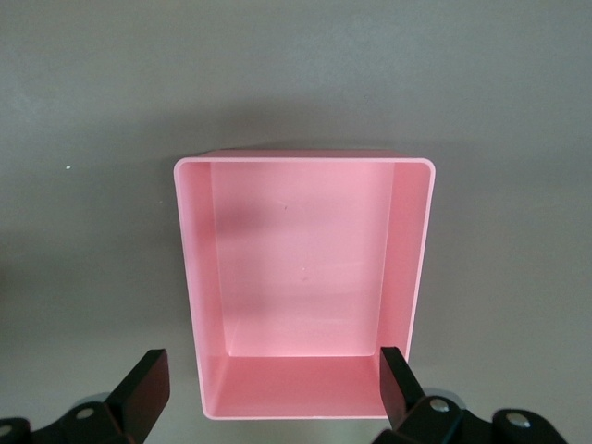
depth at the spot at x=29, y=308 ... 48.7 centimetres
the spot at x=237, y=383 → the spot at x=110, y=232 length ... 25.8 centimetres
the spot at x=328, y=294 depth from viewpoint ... 48.4 centimetres
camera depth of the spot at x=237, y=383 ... 47.9 centimetres
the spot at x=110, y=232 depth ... 44.9 centimetres
